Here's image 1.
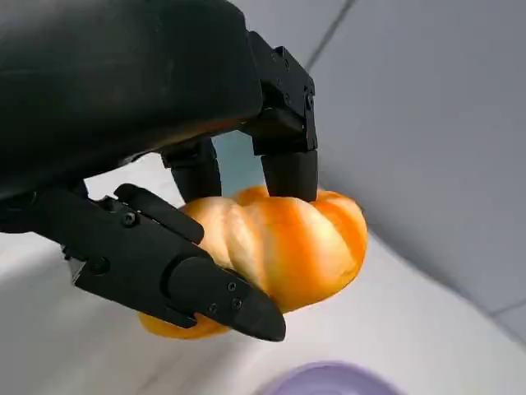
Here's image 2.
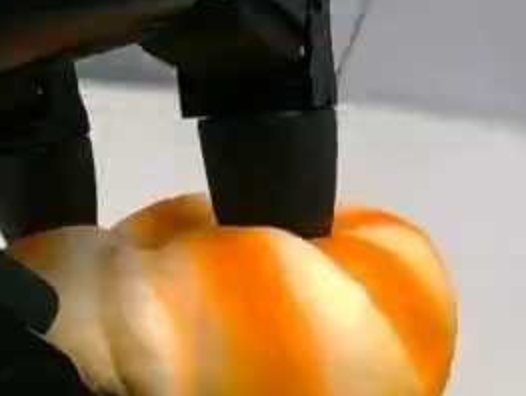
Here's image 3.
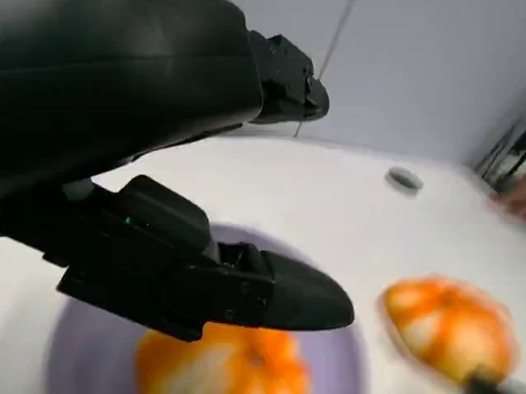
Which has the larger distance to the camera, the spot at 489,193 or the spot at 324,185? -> The spot at 489,193
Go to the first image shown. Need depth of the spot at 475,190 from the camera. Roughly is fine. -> 340 mm
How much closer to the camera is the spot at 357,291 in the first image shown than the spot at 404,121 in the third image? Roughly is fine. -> 142 mm
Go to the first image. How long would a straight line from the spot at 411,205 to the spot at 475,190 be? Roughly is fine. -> 67 mm
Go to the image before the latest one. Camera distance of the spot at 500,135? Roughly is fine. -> 468 mm
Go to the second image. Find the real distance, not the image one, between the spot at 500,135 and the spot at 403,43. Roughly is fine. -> 81 mm
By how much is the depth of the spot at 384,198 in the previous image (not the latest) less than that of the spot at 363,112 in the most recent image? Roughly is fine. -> 67 mm
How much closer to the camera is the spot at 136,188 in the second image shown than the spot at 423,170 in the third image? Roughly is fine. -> 164 mm
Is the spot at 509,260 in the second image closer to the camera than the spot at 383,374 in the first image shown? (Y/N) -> N
